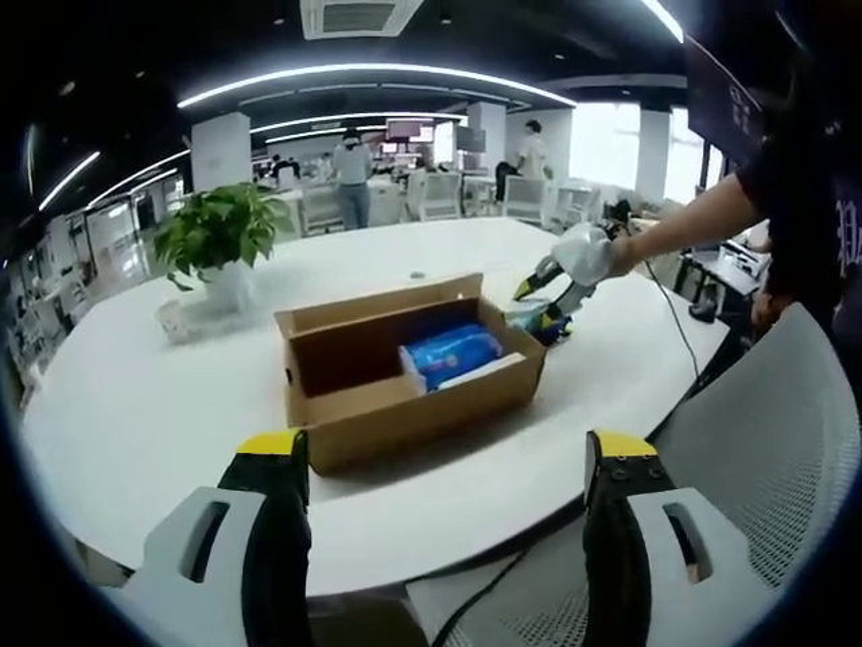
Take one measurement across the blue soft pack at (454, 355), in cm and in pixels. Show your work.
Real size ≈ 12.7 cm
Endpoints: (409, 371), (497, 341)
Apparent size = √((497 − 409)² + (371 − 341)²) = 93 px
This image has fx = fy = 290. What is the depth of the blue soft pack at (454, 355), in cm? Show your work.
Depth = focal length × real size / apparent size = 290 × 12.7 / 93 = 39.6 cm
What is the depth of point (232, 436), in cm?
28.6
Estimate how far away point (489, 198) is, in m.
4.24
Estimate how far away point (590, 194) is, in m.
3.63
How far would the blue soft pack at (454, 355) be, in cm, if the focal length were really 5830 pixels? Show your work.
Depth = focal length × real size / apparent size = 5830 × 12.7 / 93 = 796.1 cm
